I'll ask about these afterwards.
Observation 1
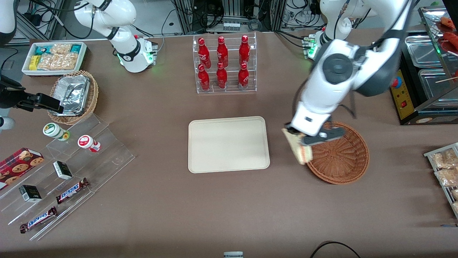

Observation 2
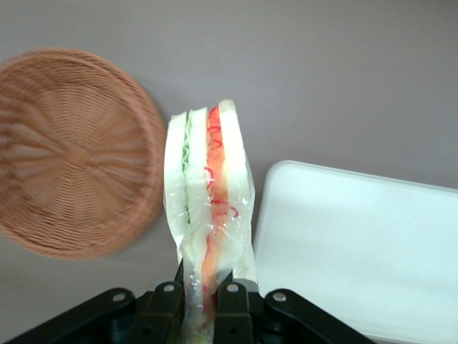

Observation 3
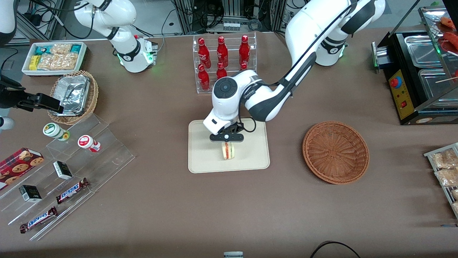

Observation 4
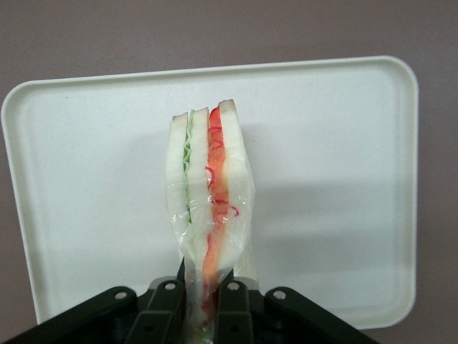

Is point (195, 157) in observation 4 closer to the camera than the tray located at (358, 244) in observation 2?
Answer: yes
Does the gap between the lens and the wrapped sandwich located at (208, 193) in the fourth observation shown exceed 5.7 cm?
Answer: yes
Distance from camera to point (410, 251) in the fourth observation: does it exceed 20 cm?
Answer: yes
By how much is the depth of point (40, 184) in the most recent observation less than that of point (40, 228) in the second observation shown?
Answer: 15.6 cm
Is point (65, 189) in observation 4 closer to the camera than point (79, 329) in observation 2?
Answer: no
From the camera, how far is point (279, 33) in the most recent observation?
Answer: ~25.7 cm
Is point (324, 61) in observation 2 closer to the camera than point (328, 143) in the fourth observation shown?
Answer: no
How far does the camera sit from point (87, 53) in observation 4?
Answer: ~25.6 cm
